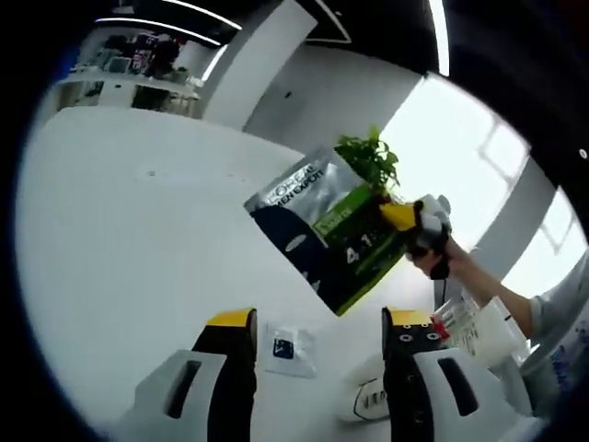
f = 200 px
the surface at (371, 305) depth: 34.1 centimetres.
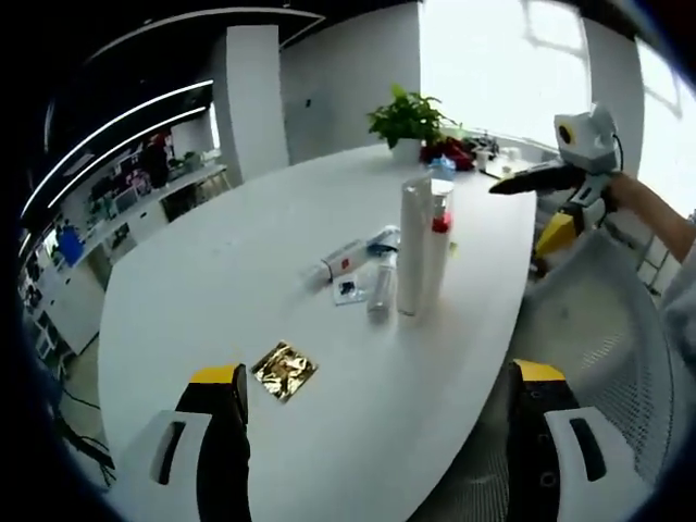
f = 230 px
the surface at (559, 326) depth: 21.9 centimetres.
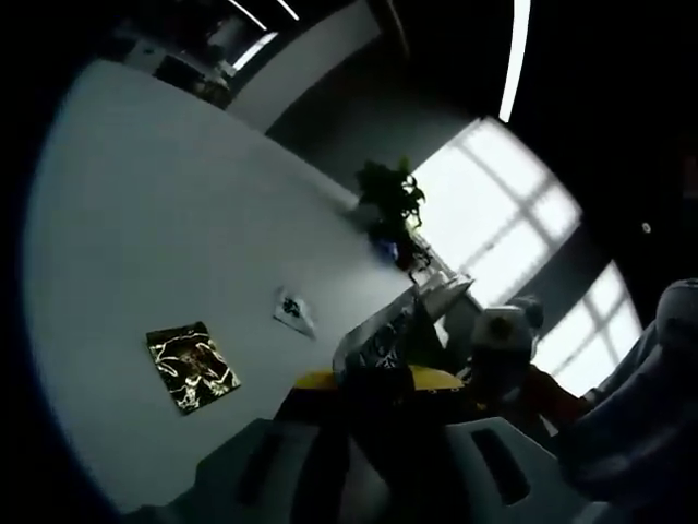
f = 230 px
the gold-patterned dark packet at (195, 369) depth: 12.6 centimetres.
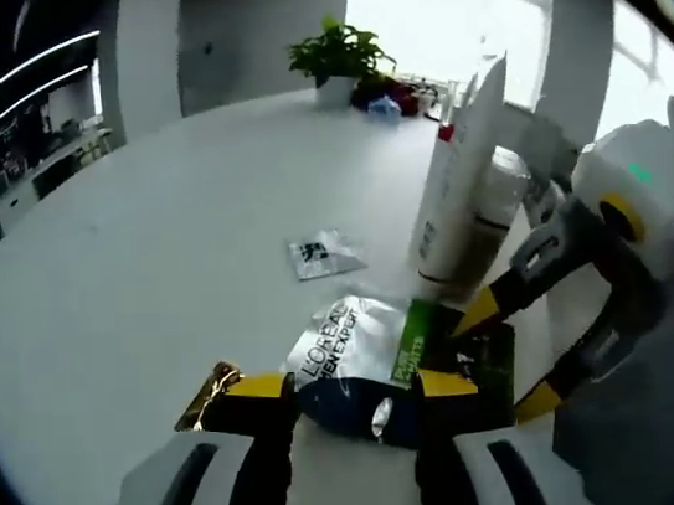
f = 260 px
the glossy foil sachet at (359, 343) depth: 17.6 centimetres.
